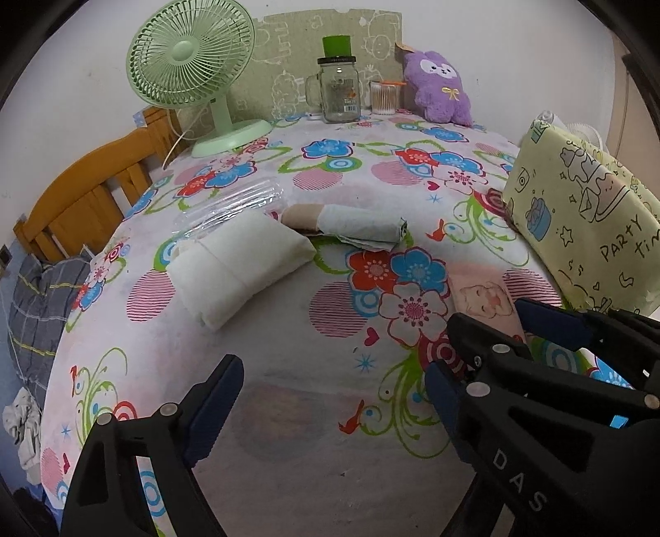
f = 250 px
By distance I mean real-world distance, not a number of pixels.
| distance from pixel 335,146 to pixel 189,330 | 30 cm. |
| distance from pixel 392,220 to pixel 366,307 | 6 cm. |
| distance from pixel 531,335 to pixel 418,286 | 8 cm. |
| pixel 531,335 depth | 12 cm. |
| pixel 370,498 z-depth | 8 cm. |
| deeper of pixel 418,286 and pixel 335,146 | Pixel 335,146. |
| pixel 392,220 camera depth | 16 cm. |
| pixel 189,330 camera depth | 15 cm. |
